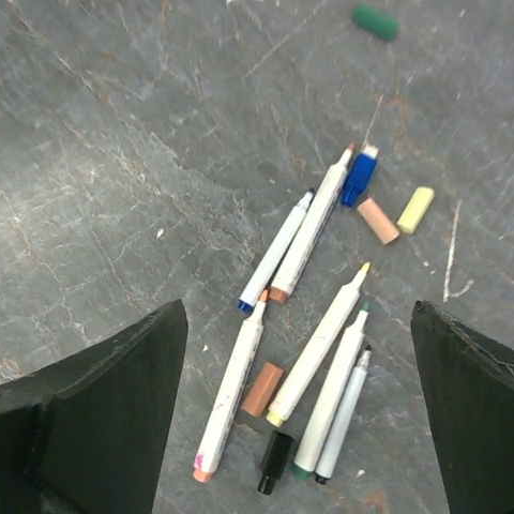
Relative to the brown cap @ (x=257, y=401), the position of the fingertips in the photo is higher.
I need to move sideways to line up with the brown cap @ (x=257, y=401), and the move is 2.5 cm left.
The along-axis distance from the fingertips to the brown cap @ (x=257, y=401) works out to 2.3 cm.
